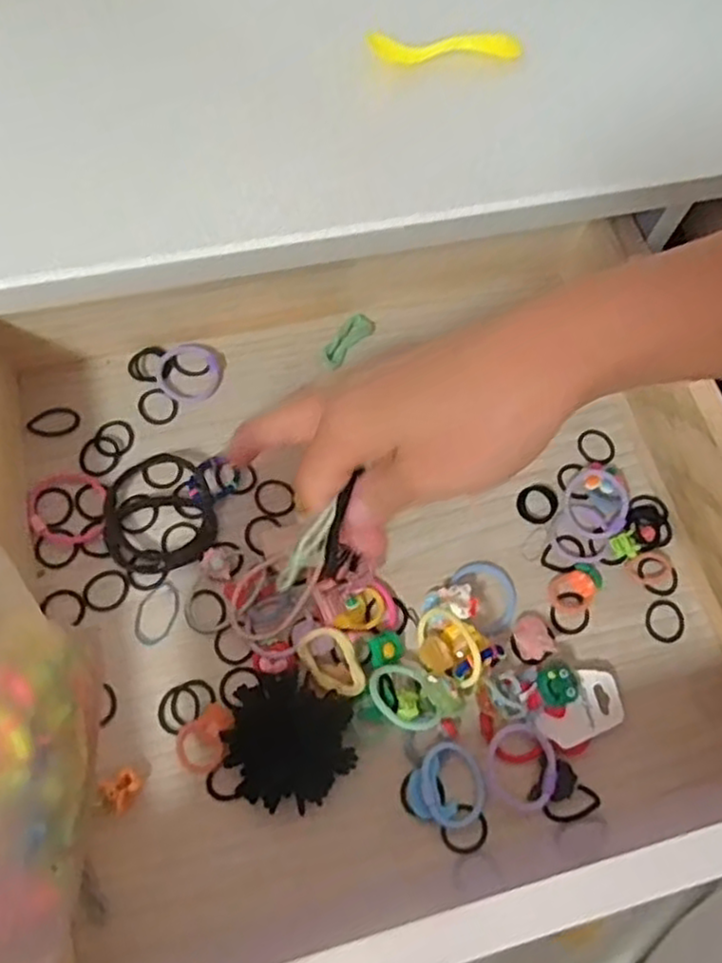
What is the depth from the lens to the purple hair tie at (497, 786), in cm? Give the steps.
Edges: (523, 722), (523, 812)
Actual size across the view ~ 4.1 cm
Size in the image = 812 - 722 = 90 px
Focal length ~ 700 px
Distance = focal length * actual size / size in the image = 700 * 4.1 / 90 = 31.9 cm
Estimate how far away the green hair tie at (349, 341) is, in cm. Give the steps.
Edges: (326, 363), (370, 319)
Actual size across the view ~ 3.5 cm
Size in the image = sqrt((370 - 326)**2 + (363 - 319)**2) = 62 px
Distance = focal length * actual size / size in the image = 700 * 3.5 / 62 = 39.5 cm
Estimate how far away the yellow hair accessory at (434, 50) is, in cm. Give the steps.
Edges: (370, 49), (522, 50)
Actual size across the view ~ 7.3 cm
Size in the image = sqrt((522 - 370)**2 + (50 - 49)**2) = 152 px
Distance = focal length * actual size / size in the image = 700 * 7.3 / 152 = 33.6 cm
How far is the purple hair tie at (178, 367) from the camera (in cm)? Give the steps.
Edges: (155, 373), (224, 373)
Actual size across the view ~ 3.8 cm
Size in the image = 224 - 155 = 69 px
Distance = focal length * actual size / size in the image = 700 * 3.8 / 69 = 38.6 cm
